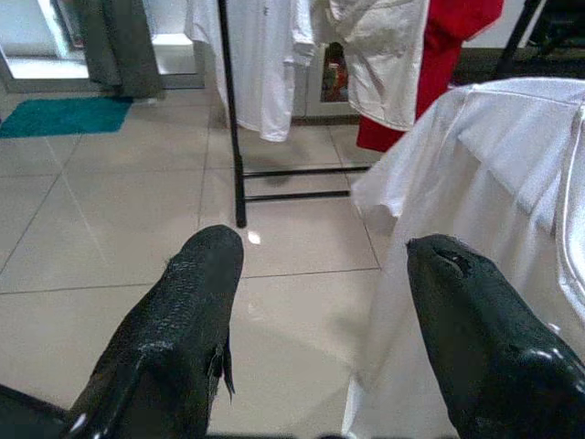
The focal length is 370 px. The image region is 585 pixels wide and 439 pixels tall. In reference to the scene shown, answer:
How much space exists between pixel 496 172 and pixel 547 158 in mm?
44

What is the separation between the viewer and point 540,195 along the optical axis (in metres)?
0.27

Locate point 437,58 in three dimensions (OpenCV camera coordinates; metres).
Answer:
(0.370, -0.414, 0.948)

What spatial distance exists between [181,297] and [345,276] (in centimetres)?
99.4

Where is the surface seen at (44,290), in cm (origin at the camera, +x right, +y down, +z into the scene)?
(-65.7, 18.8, 97.6)

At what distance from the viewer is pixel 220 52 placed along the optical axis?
0.99 metres

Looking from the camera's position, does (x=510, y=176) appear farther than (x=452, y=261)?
Yes

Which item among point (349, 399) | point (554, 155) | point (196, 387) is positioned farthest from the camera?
point (349, 399)

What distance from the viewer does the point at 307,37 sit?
2.684 feet

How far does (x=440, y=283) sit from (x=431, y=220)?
36.2cm

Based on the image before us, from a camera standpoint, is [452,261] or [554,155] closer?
[452,261]

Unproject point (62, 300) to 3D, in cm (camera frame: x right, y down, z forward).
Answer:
(-59.5, 21.0, 95.4)

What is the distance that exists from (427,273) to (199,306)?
53 mm

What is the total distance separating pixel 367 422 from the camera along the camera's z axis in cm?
77.4

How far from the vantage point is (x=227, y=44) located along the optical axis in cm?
95.3

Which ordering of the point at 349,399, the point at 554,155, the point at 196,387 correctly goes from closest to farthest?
the point at 196,387 → the point at 554,155 → the point at 349,399

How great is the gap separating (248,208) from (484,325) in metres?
1.19

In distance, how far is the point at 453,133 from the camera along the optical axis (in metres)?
0.35

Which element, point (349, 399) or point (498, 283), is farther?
point (349, 399)

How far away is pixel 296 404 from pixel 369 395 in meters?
0.16

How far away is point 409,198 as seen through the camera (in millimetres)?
441

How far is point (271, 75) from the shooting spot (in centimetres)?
92.4

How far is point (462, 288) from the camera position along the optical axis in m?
0.07
